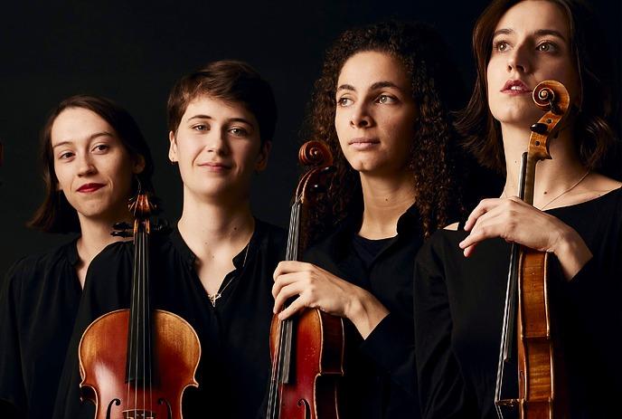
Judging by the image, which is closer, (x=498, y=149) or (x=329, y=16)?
(x=498, y=149)

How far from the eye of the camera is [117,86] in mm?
5648

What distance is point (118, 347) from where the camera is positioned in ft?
12.7

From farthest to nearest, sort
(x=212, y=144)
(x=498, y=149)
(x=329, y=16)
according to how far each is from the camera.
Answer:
(x=329, y=16)
(x=212, y=144)
(x=498, y=149)

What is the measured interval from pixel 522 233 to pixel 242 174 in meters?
1.35

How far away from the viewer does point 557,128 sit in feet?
9.86

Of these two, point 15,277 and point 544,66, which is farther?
point 15,277

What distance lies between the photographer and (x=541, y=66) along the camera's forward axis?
10.6 ft

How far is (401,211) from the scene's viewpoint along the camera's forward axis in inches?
150

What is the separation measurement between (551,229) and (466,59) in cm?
258

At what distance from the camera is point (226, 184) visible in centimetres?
410

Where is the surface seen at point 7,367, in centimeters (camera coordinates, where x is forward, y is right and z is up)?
(449, -74, -38)

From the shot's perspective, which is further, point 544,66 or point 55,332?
point 55,332

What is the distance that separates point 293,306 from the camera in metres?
3.58

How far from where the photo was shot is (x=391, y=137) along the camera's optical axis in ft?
12.4

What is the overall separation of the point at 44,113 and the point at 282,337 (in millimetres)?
2183

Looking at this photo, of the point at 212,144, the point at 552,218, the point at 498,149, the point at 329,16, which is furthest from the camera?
the point at 329,16

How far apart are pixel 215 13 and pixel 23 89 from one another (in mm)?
634

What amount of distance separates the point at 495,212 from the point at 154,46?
2.92m

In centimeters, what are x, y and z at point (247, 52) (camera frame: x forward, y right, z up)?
(565, -19, 48)

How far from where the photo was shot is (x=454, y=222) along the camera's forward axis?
3.74m

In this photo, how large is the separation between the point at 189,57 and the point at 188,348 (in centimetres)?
200

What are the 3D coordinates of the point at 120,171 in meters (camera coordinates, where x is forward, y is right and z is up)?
(4.55, -0.47, 0.09)
